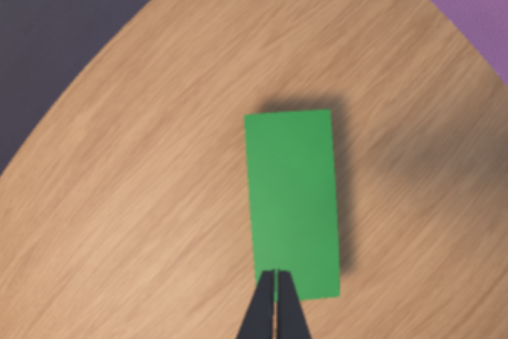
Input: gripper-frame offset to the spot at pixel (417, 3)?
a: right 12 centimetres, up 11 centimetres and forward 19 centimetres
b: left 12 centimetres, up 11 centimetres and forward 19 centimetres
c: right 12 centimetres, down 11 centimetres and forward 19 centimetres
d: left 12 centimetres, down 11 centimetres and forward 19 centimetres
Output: a
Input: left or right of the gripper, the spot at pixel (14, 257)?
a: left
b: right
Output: a
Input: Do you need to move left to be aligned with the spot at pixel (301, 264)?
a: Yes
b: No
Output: b
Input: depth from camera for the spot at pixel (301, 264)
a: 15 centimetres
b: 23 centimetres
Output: b
